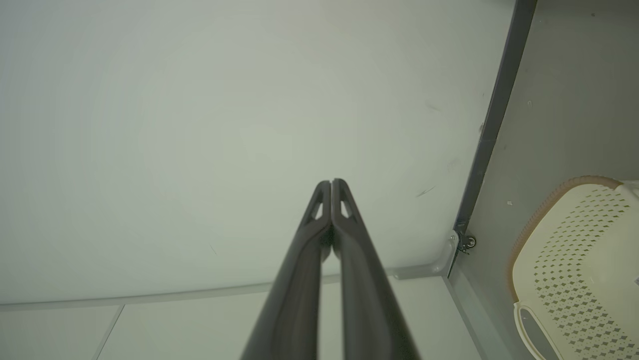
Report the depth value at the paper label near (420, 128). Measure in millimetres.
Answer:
Not in frame.
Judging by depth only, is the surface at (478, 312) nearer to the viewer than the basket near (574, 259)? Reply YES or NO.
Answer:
NO.
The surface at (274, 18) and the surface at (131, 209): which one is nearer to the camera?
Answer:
The surface at (274, 18).
